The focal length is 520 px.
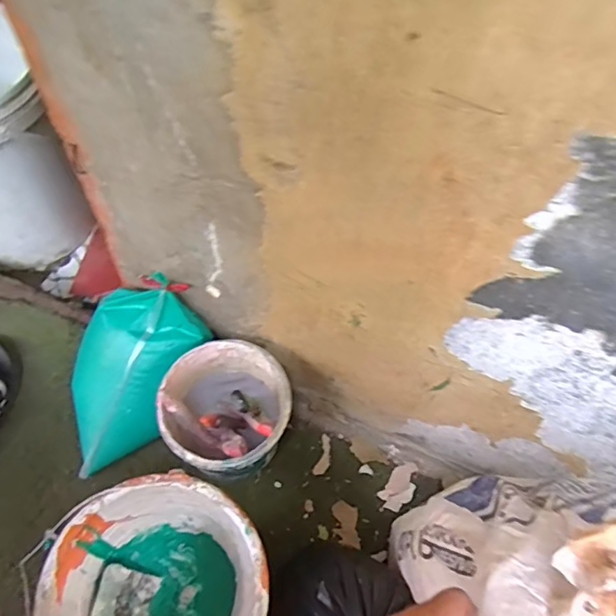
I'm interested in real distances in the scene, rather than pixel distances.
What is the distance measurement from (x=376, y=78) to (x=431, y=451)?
23.76 inches

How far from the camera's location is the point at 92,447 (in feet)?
2.49

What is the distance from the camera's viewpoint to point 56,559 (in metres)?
0.60

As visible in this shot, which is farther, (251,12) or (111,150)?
(111,150)

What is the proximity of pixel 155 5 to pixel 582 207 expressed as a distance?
0.33m

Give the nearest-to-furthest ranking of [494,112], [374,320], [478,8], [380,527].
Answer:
[478,8] < [494,112] < [374,320] < [380,527]

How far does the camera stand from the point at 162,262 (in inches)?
26.52

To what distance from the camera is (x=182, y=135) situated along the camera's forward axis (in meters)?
0.47

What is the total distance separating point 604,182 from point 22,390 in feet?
2.87

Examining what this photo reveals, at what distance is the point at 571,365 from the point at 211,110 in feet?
1.30

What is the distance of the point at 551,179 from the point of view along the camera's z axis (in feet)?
1.15

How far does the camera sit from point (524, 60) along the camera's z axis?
0.30 m

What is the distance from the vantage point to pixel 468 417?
2.190 feet

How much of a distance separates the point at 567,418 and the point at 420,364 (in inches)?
6.43

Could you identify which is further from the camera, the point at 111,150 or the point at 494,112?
the point at 111,150

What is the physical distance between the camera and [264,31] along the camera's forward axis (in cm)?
35.6

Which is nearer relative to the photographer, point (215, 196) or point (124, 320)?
point (215, 196)

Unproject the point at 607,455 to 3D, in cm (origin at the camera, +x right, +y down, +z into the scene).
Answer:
(33.3, 16.3, 58.3)

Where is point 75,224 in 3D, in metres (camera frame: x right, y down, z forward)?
(-0.455, -0.163, 1.024)

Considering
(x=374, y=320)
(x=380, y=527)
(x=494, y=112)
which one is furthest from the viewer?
(x=380, y=527)

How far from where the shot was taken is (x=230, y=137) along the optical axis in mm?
452

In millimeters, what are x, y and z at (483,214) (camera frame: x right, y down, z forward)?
(133, -71, 397)

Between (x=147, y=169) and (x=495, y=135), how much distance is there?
34.2 centimetres
